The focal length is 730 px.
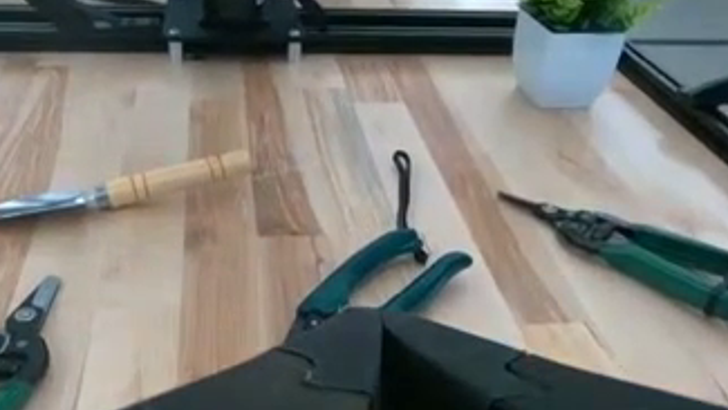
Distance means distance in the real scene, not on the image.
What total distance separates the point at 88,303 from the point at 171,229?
77mm

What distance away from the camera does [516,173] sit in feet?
1.72

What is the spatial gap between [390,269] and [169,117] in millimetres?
234

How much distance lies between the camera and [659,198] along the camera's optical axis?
51.7 cm

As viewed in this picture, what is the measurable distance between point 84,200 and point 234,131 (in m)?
0.14

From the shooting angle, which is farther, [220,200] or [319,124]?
[319,124]

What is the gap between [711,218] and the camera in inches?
19.69

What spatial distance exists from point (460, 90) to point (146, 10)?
0.997 feet

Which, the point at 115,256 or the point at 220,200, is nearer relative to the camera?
the point at 115,256

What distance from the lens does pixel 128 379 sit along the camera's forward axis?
329mm

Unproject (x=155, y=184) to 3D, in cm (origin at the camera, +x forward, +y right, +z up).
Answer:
(44.4, -13.0, 1.2)

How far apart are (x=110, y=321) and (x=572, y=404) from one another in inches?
13.09

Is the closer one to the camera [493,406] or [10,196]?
[493,406]

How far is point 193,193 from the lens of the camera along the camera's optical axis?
462 millimetres

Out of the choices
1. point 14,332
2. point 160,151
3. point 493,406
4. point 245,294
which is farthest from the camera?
point 160,151

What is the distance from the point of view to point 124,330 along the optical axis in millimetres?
355

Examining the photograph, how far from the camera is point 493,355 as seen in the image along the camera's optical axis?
80 millimetres

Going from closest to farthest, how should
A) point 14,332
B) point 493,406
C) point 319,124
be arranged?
point 493,406 < point 14,332 < point 319,124

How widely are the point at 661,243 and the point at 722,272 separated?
0.117ft

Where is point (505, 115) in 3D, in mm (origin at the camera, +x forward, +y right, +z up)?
(606, 113, 73)

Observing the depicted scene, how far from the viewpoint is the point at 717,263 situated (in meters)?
0.44

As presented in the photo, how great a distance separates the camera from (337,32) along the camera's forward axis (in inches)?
27.20

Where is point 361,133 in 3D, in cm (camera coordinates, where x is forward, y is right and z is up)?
(55.6, -0.3, 5.4)
